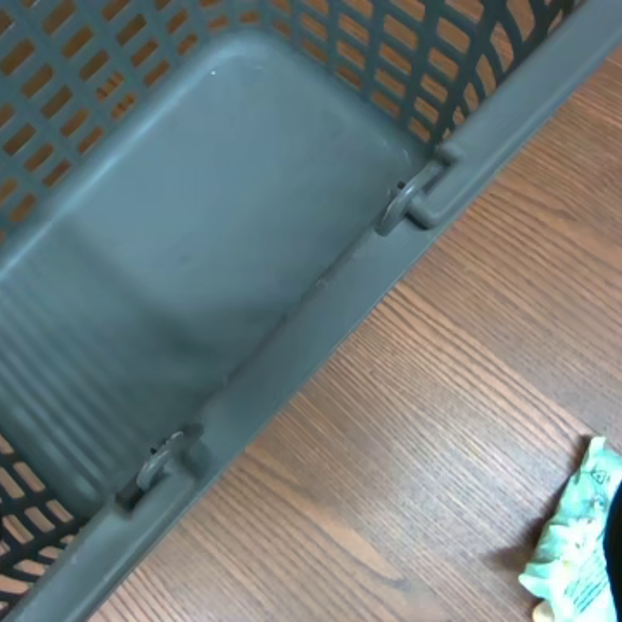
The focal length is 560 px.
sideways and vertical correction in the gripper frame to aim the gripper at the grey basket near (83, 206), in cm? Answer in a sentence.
To line the gripper up with the grey basket near (83, 206) in its own frame, it should move 15.5 centimeters to the left and 4.8 centimeters down.

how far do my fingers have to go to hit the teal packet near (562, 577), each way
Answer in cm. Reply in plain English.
18.4 centimeters to the right, 23.8 centimeters down and 17.7 centimeters forward, gripper frame.

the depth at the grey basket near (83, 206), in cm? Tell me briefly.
44.9 centimeters or so.

